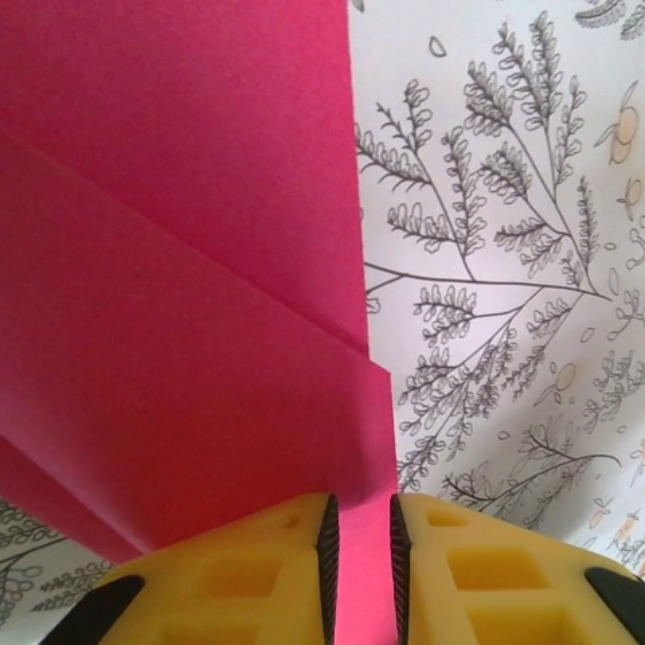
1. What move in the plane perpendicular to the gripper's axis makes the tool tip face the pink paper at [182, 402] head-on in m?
0.026 m to the left / 0.031 m up
